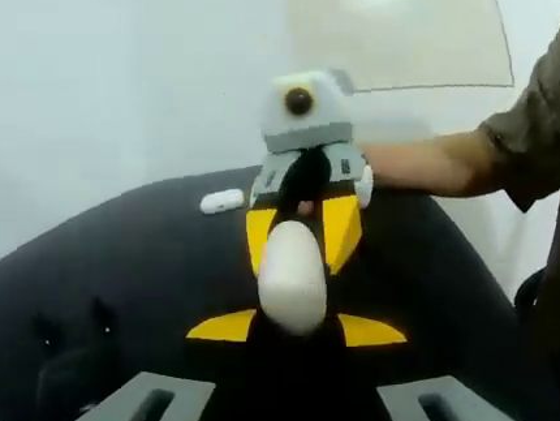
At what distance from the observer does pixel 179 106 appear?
27.53 inches

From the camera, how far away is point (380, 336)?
3.30 inches

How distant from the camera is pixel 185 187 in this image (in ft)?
1.98

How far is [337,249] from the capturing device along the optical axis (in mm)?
142

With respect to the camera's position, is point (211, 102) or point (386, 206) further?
point (211, 102)

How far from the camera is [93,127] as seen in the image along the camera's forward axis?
1.915 feet

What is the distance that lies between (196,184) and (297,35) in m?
0.43

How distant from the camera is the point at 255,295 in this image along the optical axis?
175 millimetres

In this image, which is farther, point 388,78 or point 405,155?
point 388,78

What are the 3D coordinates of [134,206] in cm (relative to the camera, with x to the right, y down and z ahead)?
(-29.5, -0.3, 50.5)

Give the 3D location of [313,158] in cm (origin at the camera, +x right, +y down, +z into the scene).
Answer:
(2.9, -4.6, 23.8)

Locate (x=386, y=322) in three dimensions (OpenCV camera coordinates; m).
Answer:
(0.053, 0.059, 0.126)

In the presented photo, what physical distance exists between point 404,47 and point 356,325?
673 millimetres

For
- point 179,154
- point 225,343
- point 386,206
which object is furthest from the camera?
point 179,154

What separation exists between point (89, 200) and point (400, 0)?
3.059ft

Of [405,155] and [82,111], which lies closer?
[405,155]

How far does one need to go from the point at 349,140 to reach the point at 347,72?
45.8 centimetres

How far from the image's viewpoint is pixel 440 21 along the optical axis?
1.574 ft

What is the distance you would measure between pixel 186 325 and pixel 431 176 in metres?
0.29

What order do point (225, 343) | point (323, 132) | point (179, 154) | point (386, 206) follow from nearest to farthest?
point (225, 343)
point (323, 132)
point (386, 206)
point (179, 154)

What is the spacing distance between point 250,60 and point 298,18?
163 mm

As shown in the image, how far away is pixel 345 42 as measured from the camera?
560 millimetres

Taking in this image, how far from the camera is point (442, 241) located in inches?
7.36
